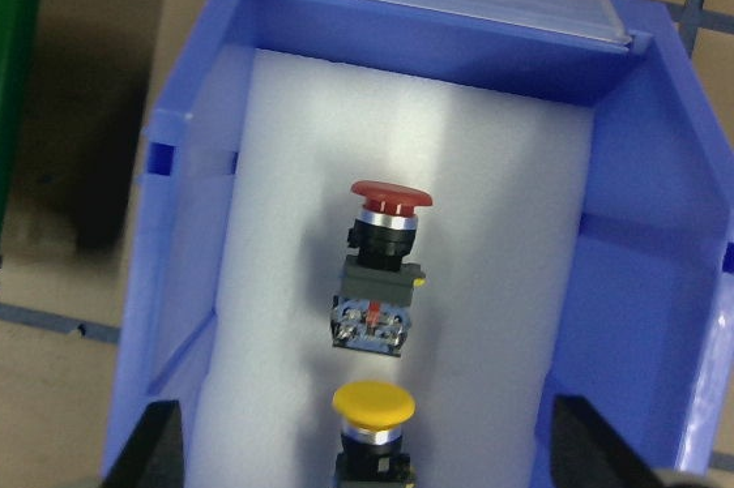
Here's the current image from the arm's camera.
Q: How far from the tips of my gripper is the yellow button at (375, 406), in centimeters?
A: Something like 12.7 centimeters.
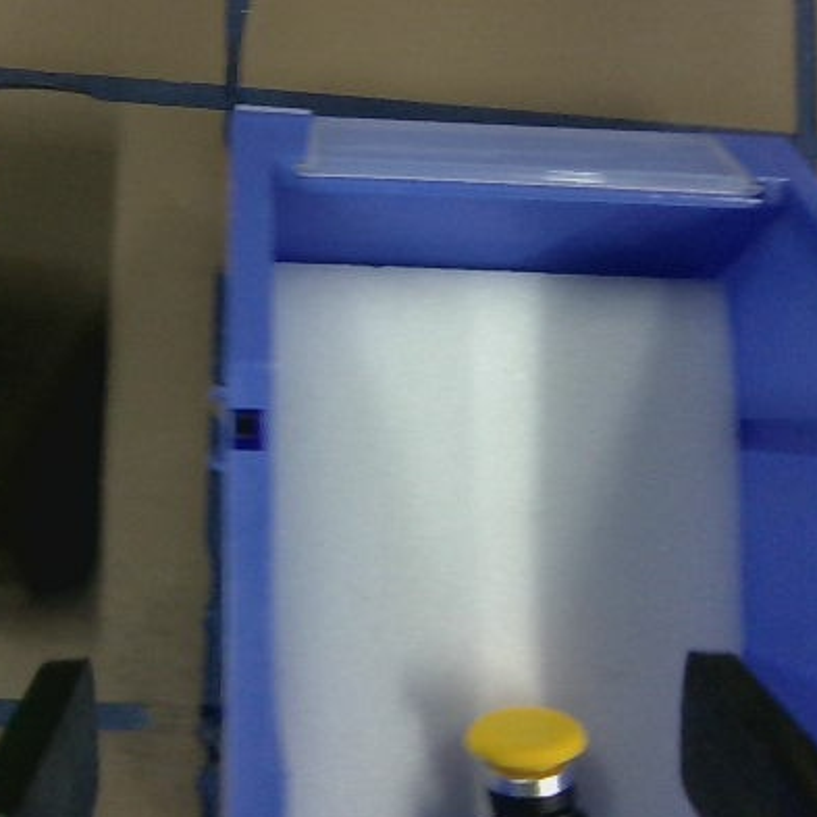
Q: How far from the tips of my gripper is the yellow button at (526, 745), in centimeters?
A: Something like 17.5 centimeters.
